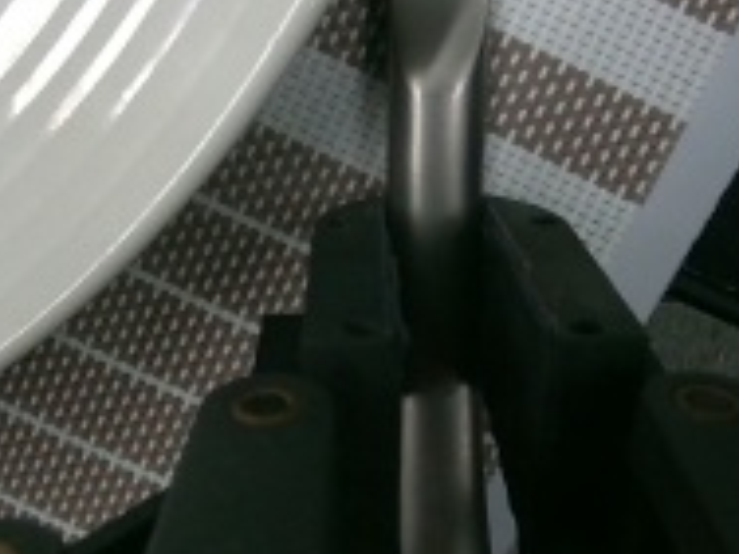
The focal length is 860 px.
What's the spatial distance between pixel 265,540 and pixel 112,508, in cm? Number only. 7.2
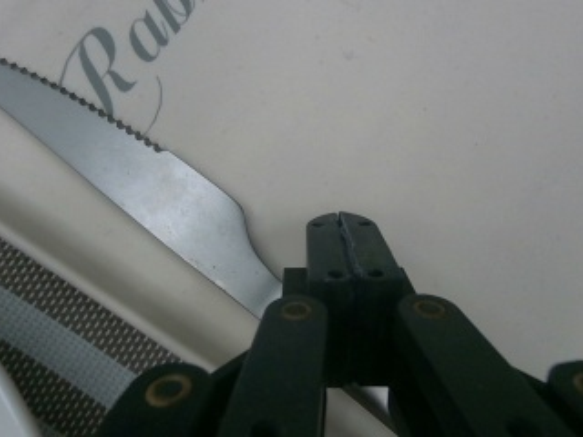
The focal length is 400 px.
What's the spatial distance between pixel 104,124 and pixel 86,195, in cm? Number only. 2.1
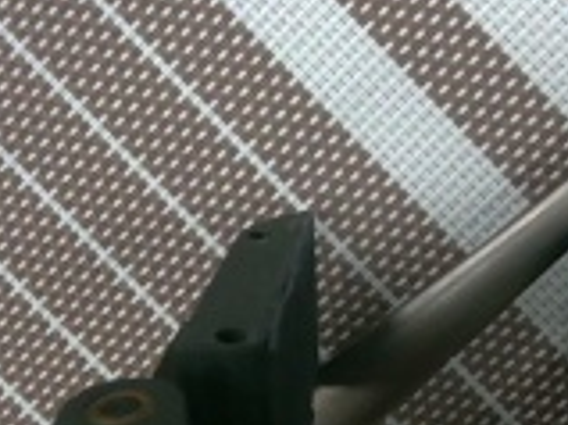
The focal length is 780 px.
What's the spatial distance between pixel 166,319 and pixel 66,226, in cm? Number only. 2.0
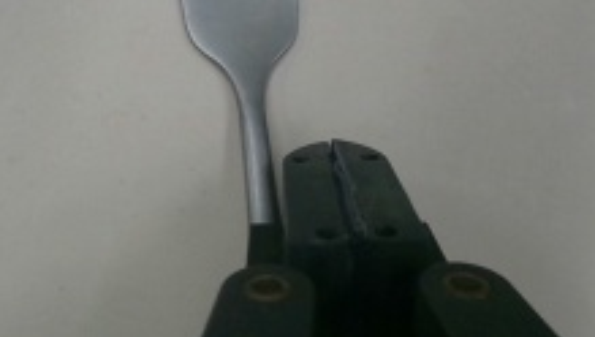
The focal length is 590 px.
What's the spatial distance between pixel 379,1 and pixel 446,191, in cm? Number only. 4.3
